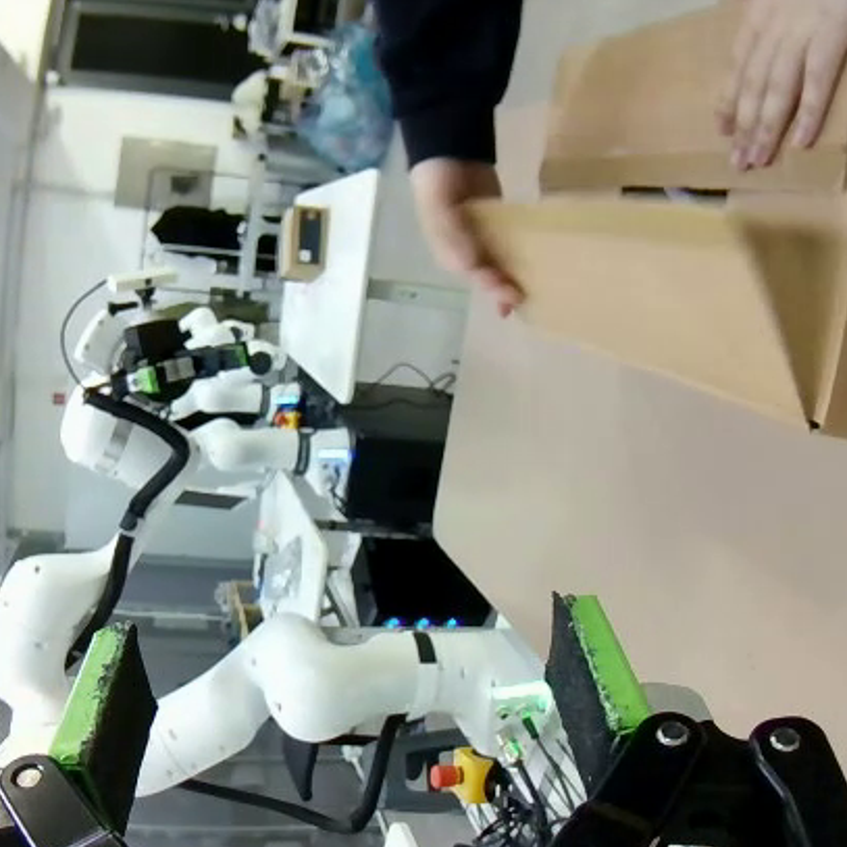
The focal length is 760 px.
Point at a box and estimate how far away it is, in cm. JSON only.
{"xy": [302, 259], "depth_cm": 217.5}
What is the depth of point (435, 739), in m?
2.636
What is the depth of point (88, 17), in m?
5.447
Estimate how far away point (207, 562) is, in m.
5.388
